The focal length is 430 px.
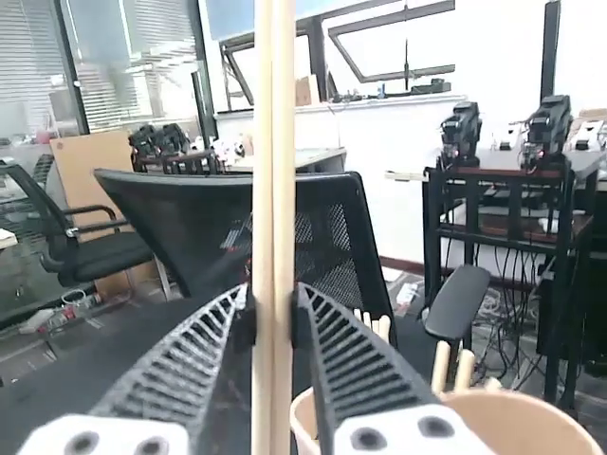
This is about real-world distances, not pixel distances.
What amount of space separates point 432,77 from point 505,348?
1.22 metres

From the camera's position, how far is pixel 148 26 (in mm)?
2750

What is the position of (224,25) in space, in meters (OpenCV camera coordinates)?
(-0.474, -1.263, 2.769)

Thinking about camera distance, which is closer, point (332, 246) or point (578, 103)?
point (332, 246)

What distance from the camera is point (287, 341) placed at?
12.7cm

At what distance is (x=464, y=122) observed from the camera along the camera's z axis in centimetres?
114.0

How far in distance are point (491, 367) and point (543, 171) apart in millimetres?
831

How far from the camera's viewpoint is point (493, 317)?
1.80 m

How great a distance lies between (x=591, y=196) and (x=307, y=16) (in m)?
1.78

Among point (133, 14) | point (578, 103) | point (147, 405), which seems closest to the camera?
point (147, 405)

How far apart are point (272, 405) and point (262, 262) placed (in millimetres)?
44

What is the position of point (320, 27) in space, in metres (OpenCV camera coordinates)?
(0.120, -1.067, 2.370)

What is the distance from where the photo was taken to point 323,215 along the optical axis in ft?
1.65

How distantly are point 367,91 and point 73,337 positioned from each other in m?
1.89

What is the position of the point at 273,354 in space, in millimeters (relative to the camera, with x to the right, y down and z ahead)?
(-7, 39, 127)

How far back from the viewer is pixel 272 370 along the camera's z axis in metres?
0.13

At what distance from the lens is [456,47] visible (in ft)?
6.19

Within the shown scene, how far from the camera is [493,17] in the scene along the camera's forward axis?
5.703ft

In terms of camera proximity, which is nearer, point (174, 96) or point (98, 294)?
point (98, 294)

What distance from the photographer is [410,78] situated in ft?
6.91

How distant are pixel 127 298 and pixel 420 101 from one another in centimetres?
181.8

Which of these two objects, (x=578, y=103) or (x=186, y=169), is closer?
(x=578, y=103)

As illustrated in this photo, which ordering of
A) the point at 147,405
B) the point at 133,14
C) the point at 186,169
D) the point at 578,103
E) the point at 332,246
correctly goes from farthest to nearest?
1. the point at 133,14
2. the point at 186,169
3. the point at 578,103
4. the point at 332,246
5. the point at 147,405
